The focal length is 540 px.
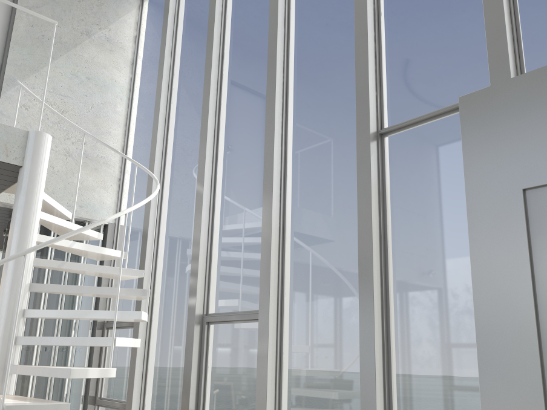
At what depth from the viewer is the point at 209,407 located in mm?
4209

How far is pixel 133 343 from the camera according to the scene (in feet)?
12.5

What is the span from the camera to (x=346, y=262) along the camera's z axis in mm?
3462

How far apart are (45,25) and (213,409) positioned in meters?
4.48

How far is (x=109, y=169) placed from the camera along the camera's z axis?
6.15 metres

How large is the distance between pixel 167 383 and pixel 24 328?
164 centimetres

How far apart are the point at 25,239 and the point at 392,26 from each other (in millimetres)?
3106

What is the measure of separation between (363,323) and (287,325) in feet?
2.55

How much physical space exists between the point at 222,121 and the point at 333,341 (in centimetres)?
238

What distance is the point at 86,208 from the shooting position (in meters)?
5.88

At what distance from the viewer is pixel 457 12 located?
3.21m

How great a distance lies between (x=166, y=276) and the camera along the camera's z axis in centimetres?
509

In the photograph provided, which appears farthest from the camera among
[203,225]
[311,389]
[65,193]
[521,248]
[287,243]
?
[65,193]

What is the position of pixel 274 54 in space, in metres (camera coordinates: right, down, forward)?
(0.01, -1.22, 4.33)

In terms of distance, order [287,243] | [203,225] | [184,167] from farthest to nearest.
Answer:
1. [184,167]
2. [203,225]
3. [287,243]

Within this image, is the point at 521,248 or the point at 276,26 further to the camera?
the point at 276,26

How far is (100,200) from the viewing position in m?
6.01

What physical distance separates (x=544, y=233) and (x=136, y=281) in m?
4.09

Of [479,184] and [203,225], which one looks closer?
[479,184]

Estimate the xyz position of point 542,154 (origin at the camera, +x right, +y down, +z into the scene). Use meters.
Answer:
(1.28, -0.24, 2.53)

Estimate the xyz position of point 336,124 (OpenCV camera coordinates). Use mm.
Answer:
(448, -572, 3792)

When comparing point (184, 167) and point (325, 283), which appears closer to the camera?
point (325, 283)

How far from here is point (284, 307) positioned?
3.81m
